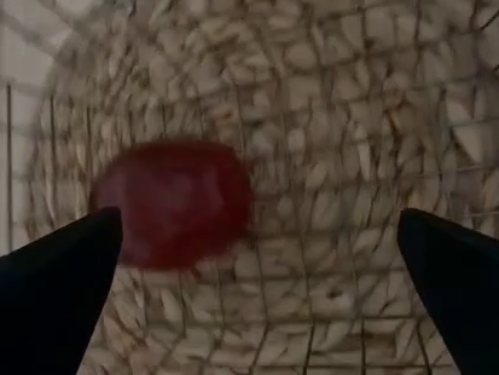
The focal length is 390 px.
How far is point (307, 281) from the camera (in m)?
0.241
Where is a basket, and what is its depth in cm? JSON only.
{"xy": [328, 53], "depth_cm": 25.0}
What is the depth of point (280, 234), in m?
0.250
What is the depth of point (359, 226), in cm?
23.7
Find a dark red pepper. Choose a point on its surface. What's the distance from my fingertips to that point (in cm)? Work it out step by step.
Where the fingertips would meet: at (268, 229), depth ≈ 11.0 cm
Dark red pepper: at (177, 185), depth ≈ 21.0 cm
Forward = object depth − fingertip depth = 21.0 − 11.0 = 10.0 cm
Right of the fingertips ≈ -4.0 cm
Down from the fingertips ≈ -0.6 cm
Total distance = √(forward² + right² + down²) = √(10.0² + (-4.0)² + (-0.6)²) = 10.8 cm
